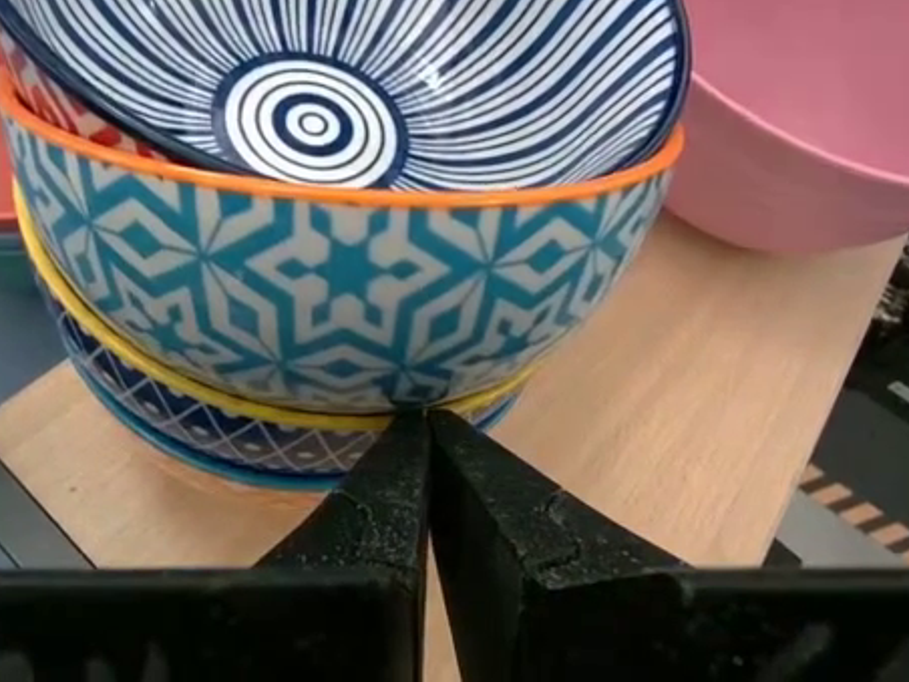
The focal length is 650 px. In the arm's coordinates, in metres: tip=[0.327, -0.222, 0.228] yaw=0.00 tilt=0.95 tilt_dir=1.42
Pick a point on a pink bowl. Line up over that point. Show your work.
Pink bowl: at (841, 115)
Where the gripper would land: (421, 440)
Offset right in the picture: about 0.203 m
Offset up in the picture: about 0.180 m
Picture right, in the arm's axes = (cos(yaw), sin(yaw)) = (cos(0.00), sin(0.00)) = (1.000, 0.000)
Picture up, in the arm's axes = (-sin(yaw), cos(yaw)) = (0.000, 1.000)
Move = offset right * picture right + offset up * picture up = 0.203 * (1.000, 0.000) + 0.180 * (0.000, 1.000) = (0.203, 0.180) m
Target = tip + move = (0.327, -0.222) + (0.203, 0.180) = (0.530, -0.042) m
Length of the move = sqrt(0.203^2 + 0.180^2) = 0.271 m
Lined up to begin with (within 0.02 m)? 0.271 >= 0.02, so no
